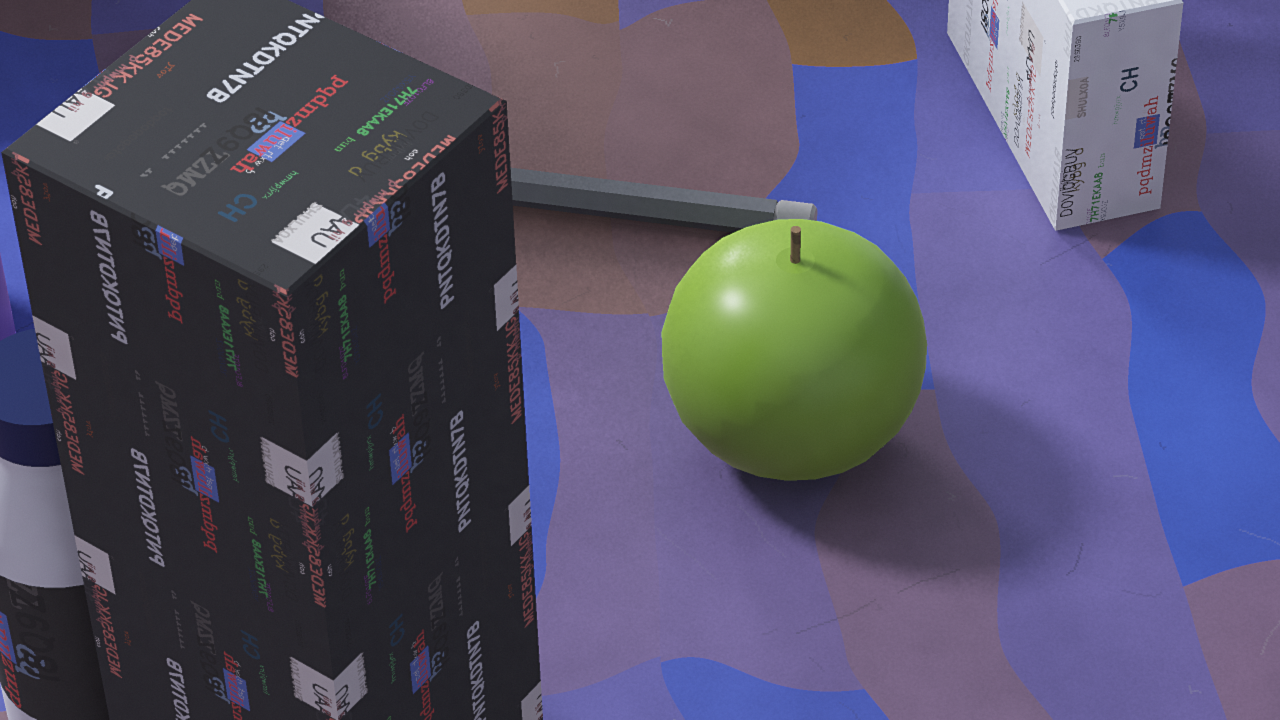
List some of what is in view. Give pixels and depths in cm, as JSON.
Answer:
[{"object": "pencil", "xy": [649, 202], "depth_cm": 96.0}]

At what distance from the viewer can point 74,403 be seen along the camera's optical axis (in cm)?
73.3

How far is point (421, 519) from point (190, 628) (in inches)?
2.34

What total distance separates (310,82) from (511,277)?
0.06 m

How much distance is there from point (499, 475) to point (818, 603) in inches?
5.27

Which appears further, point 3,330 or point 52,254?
point 3,330

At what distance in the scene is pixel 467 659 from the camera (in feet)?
2.58

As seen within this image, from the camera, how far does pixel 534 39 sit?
40.27 inches

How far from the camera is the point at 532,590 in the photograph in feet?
2.62

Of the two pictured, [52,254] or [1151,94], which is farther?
[1151,94]

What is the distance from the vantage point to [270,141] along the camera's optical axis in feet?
2.27

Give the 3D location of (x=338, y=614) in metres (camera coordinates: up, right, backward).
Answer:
(-0.052, -0.061, -0.728)

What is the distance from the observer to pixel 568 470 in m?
0.90

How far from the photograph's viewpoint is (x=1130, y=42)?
0.92m

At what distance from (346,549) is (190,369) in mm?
51

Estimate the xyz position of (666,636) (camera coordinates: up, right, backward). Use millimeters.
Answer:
(-66, 6, -863)

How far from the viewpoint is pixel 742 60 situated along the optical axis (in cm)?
101.4

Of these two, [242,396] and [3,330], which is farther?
[3,330]
